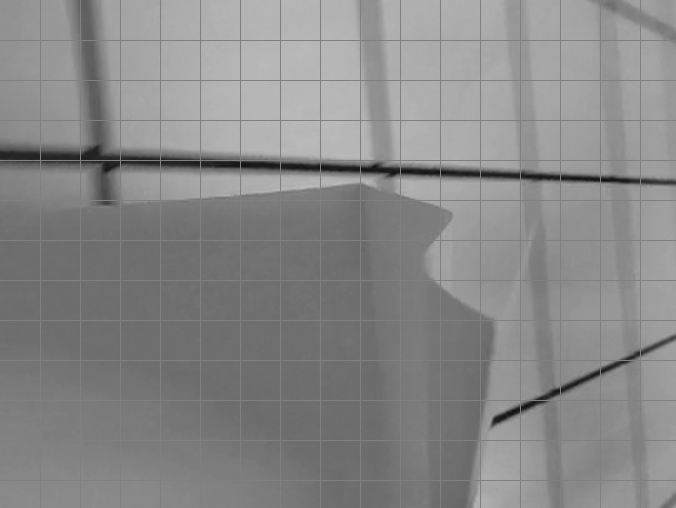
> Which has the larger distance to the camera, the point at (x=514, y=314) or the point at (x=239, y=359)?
The point at (x=514, y=314).
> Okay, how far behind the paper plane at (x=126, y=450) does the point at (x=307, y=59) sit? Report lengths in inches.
2.0 inches.
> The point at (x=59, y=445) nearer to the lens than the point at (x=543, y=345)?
Yes.
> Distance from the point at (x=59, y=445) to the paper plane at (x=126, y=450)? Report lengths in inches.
0.6 inches.
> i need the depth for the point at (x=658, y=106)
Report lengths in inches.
17.3 inches.
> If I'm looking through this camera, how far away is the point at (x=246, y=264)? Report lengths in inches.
7.9 inches.
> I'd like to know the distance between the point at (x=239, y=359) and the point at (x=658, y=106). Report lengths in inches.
14.0 inches.
